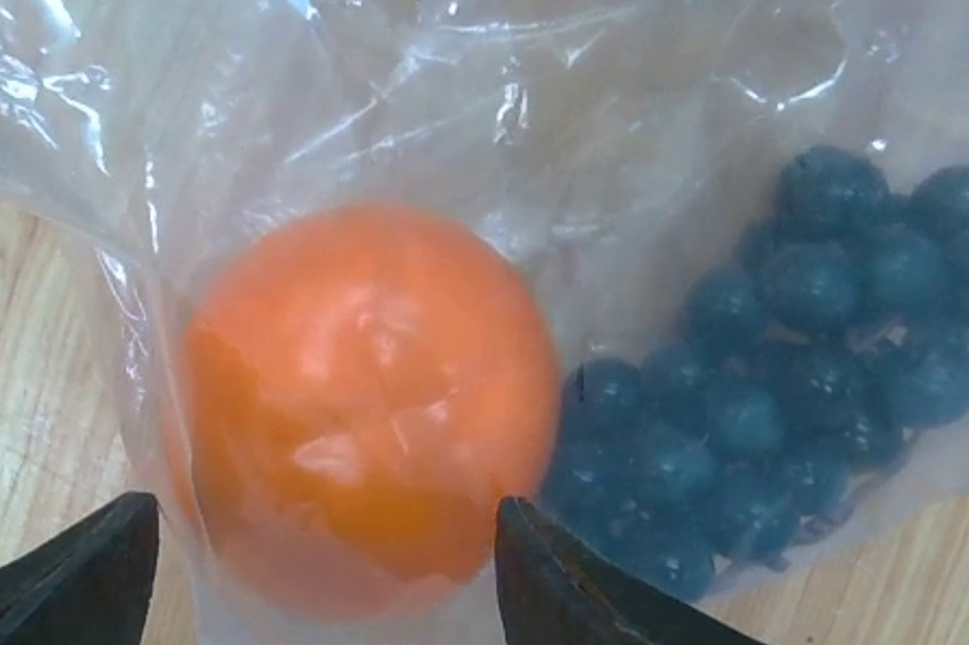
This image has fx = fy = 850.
Prompt: is a 5 cm opening between the fingers too small for the orange round fruit @ (369, 369)? Answer yes or no.
Response: Yes

Prompt: As seen in the frame, should the bag @ (393, 160) be carried up or down to reach the orange round fruit @ (369, 369)?
Response: down

